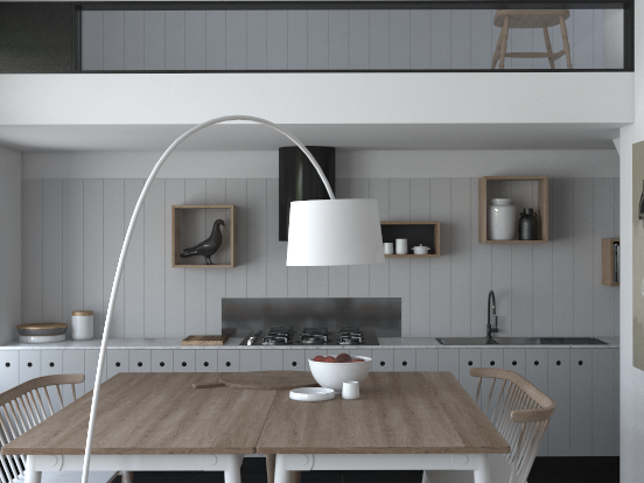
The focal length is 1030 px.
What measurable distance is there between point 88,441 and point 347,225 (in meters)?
1.48

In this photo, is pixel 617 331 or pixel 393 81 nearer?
pixel 393 81

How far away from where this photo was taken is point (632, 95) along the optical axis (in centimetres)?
579

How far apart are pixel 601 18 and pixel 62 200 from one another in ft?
13.5

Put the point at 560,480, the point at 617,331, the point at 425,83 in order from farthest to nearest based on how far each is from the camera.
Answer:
the point at 617,331
the point at 560,480
the point at 425,83

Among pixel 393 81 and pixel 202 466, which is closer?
pixel 202 466

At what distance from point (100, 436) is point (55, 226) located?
402cm

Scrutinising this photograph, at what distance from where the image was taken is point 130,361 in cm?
718

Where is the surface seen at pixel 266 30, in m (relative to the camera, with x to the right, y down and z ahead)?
(-0.32, -1.20, 5.89)

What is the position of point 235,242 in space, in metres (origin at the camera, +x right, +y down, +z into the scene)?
(-0.64, 0.00, 7.55)

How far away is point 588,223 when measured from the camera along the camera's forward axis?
7685 mm

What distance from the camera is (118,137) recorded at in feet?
21.7

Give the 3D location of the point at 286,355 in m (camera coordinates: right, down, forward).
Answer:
(-0.24, 0.79, 7.16)

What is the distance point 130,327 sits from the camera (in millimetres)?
7748

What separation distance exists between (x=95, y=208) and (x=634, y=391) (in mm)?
4120

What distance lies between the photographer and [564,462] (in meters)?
7.14

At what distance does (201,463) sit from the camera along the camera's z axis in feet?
12.7

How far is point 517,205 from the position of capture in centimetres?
769

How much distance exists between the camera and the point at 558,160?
7698 millimetres

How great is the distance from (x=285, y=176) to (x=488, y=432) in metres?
3.66

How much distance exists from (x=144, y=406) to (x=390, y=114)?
219 centimetres

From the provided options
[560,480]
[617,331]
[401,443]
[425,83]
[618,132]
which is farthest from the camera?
[617,331]

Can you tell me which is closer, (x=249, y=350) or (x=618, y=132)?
(x=618, y=132)
